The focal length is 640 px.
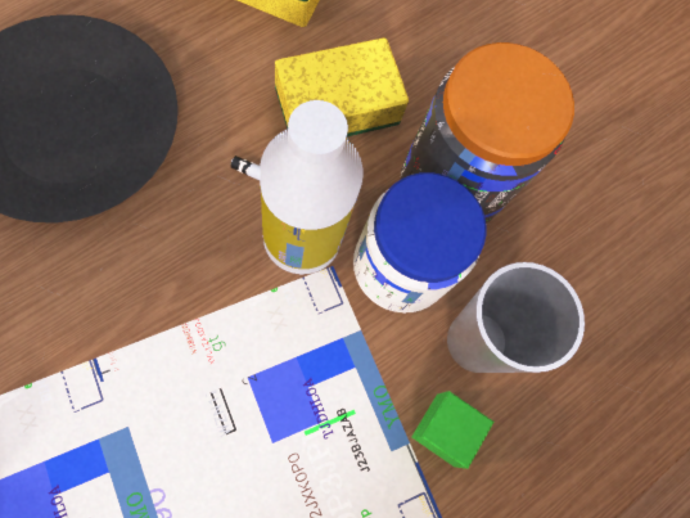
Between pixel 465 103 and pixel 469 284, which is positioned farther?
pixel 469 284

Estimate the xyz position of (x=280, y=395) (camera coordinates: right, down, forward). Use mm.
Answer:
(-46, 98, 466)

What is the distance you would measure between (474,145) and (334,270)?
160 mm

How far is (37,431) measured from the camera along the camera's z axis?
44.2 cm

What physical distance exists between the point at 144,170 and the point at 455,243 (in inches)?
9.47

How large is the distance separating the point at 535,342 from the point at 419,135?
0.16m

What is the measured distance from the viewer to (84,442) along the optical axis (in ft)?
1.46

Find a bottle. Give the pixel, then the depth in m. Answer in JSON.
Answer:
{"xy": [309, 188], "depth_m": 0.351}

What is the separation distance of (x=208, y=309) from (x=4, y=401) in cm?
15.2

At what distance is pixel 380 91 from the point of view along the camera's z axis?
0.50 m

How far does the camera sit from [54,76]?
510mm

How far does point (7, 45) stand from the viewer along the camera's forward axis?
0.50 metres

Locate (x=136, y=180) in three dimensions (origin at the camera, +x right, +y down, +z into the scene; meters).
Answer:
(-0.155, -0.059, 0.478)

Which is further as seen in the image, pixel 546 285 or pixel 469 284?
pixel 469 284

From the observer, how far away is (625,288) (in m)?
0.52

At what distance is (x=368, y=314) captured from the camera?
489 mm

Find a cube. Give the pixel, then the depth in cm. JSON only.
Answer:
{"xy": [452, 429], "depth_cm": 43.7}

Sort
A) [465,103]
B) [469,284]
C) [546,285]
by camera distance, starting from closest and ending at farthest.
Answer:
[465,103] < [546,285] < [469,284]

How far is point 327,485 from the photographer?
17.85 inches
